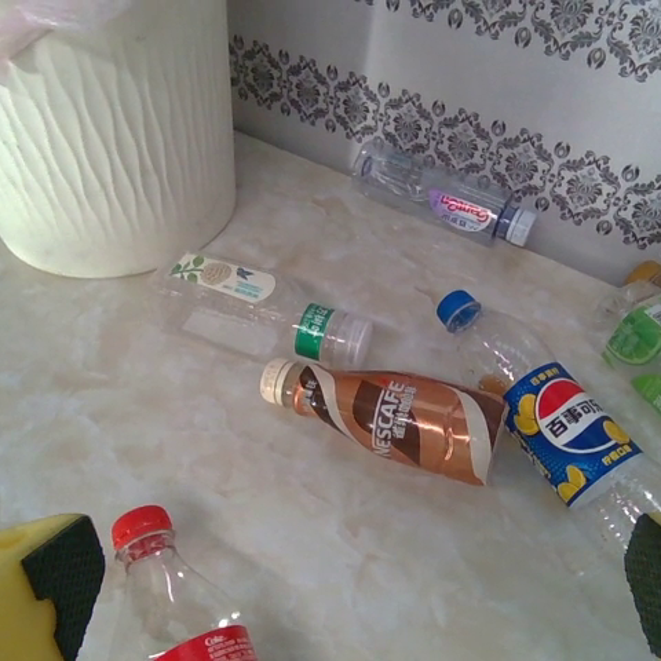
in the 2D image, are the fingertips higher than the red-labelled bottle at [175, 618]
Yes
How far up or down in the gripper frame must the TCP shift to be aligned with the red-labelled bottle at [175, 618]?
Down: 197 mm
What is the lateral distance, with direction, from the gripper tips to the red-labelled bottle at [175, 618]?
Left: 104 mm
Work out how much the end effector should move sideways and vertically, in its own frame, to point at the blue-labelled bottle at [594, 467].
Right: 134 mm / down: 133 mm
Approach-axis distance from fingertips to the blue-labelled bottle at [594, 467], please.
180 mm
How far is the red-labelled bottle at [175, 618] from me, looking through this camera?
296 mm
